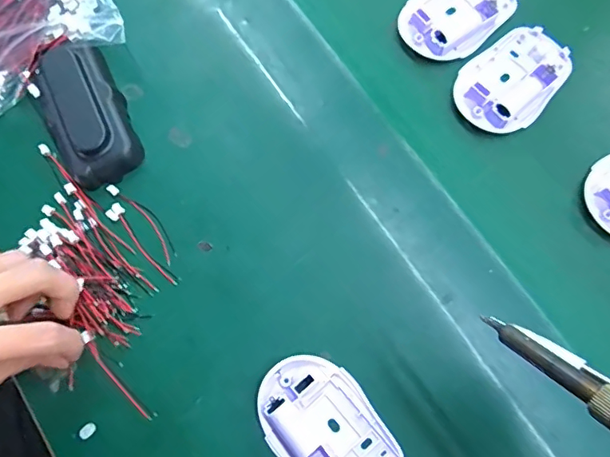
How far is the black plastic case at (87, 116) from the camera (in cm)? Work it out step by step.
Endpoints: (53, 47), (119, 182)
True size ≈ 10.5 cm
Apparent size = sqrt((119 - 53)^2 + (182 - 47)^2) = 150 px
Focal length ≈ 500 px
Depth = focal length * true size / apparent size = 500 * 10.5 / 150 = 35.0 cm
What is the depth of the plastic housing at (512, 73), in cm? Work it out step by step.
Endpoints: (542, 27), (468, 122)
True size ≈ 8.8 cm
Apparent size = sqrt((542 - 468)^2 + (122 - 27)^2) = 120 px
Depth = focal length * true size / apparent size = 500 * 8.8 / 120 = 36.7 cm
